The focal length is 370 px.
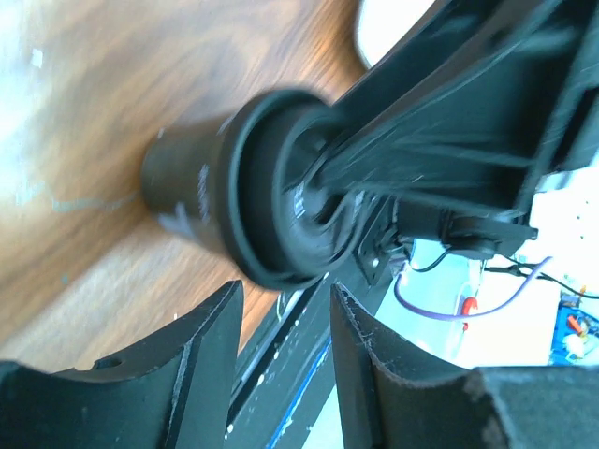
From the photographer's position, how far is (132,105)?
0.19m

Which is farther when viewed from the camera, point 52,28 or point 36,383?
point 52,28

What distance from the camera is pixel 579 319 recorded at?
2.32 meters

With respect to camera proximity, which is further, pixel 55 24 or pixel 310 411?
pixel 310 411

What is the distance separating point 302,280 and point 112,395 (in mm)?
115

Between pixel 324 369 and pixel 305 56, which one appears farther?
pixel 324 369

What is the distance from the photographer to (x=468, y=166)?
14.8cm

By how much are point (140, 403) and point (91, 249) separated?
0.520 ft

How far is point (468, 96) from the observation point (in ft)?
0.42

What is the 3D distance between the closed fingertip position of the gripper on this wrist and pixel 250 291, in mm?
139

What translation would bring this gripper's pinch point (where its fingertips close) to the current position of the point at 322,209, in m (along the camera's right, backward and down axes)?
(0.016, -0.018, -0.033)

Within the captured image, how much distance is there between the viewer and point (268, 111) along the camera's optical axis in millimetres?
143

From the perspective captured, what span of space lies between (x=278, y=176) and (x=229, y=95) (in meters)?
0.14

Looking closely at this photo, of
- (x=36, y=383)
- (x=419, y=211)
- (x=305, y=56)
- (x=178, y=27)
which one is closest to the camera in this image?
(x=36, y=383)

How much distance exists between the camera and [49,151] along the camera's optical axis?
16.3 cm

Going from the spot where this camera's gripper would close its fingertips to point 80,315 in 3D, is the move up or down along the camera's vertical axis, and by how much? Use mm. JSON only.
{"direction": "down", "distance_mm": 20}

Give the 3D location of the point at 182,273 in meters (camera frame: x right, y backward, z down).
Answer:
(-0.077, -0.228, 0.029)

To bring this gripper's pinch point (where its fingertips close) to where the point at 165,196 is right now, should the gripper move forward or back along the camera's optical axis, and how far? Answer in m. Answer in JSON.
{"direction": "forward", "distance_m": 0.026}

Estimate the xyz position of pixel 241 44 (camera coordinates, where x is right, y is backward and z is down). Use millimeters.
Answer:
(-43, -243, -123)

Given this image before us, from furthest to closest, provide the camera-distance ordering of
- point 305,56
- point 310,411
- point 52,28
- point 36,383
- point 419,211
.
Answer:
1. point 419,211
2. point 310,411
3. point 305,56
4. point 52,28
5. point 36,383

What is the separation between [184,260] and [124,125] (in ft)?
0.28

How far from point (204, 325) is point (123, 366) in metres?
0.03

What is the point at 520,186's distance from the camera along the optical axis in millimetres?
139

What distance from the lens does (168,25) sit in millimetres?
201

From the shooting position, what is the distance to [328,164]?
153 millimetres

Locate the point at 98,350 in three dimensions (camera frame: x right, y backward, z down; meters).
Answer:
(-0.110, -0.193, 0.065)

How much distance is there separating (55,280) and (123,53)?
117mm
